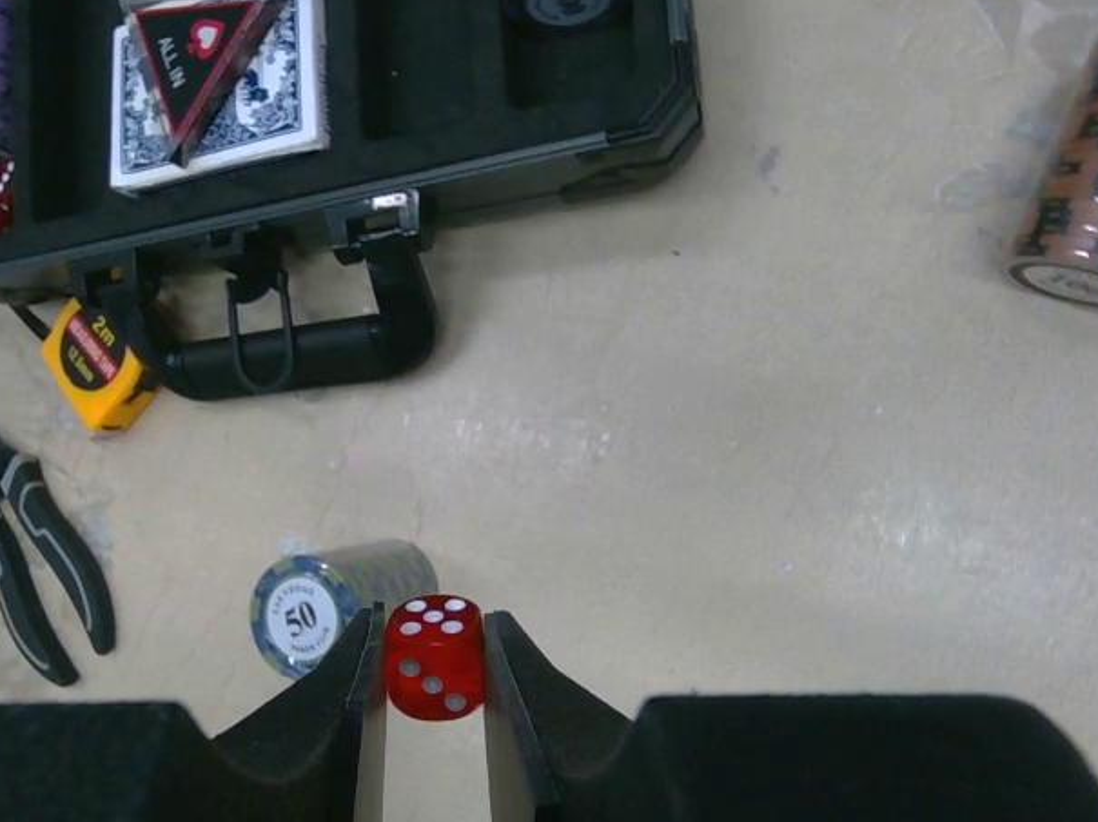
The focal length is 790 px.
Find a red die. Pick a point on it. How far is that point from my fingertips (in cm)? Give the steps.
Where the fingertips would meet: pixel (437, 620), depth ~ 14.6 cm
Red die: pixel (436, 666), depth ~ 13.1 cm
Forward = object depth - fingertip depth = 13.1 - 14.6 = -1.5 cm
Right of the fingertips ~ 0.0 cm
Down from the fingertips ~ 0.4 cm
Distance = sqrt(forward**2 + right**2 + down**2) = sqrt((-1.5)**2 + 0.0**2 + 0.4**2) = 1.6 cm
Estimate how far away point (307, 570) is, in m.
0.250
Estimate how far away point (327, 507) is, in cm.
32.4
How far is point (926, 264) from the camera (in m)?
0.248
